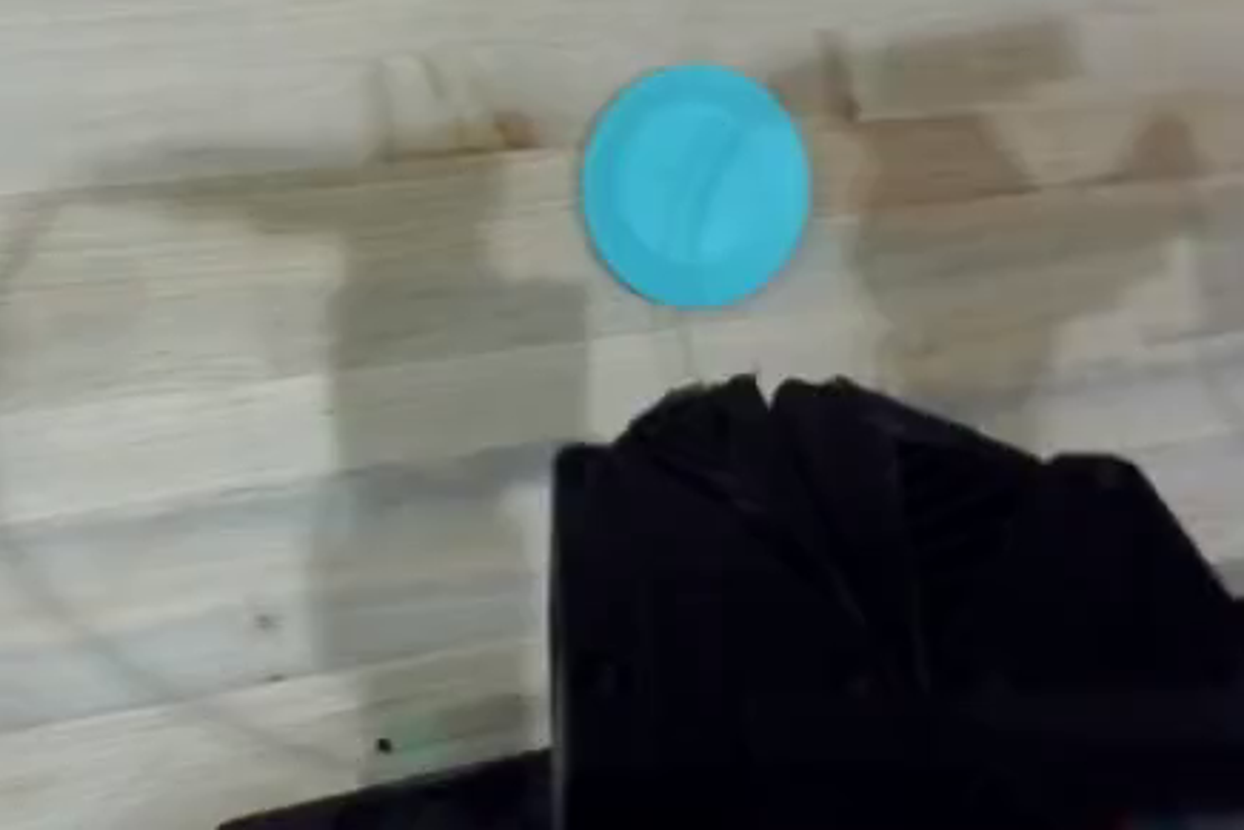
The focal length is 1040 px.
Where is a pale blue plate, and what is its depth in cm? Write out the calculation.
Location: (694, 158)
Edge pixels: (696, 67), (696, 306)
Size in pixels = 306 − 67 = 239 px
Physical size ≈ 11.4 cm
Distance = focal length × physical size / size in pixels = 1040 × 11.4 / 239 = 49.6 cm
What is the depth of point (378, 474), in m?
0.479
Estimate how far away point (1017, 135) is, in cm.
54.2
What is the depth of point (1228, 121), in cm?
57.1
